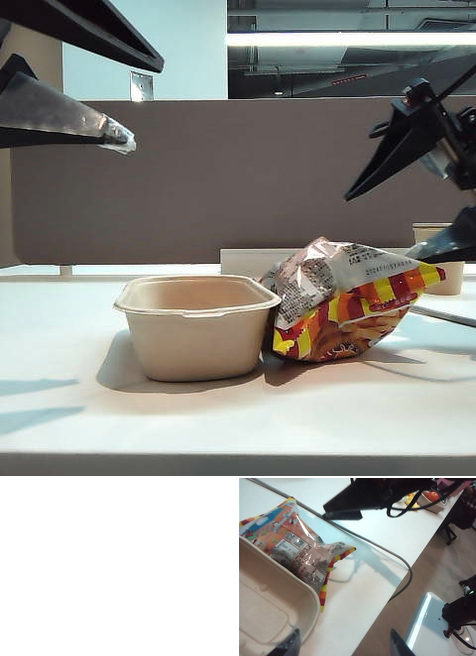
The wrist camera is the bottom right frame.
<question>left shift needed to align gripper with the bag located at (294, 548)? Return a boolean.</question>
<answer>True</answer>
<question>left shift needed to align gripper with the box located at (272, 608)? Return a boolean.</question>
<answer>True</answer>
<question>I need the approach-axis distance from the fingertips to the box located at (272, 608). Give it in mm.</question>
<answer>122 millimetres.</answer>
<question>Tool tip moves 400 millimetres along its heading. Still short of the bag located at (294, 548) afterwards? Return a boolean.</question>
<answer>False</answer>
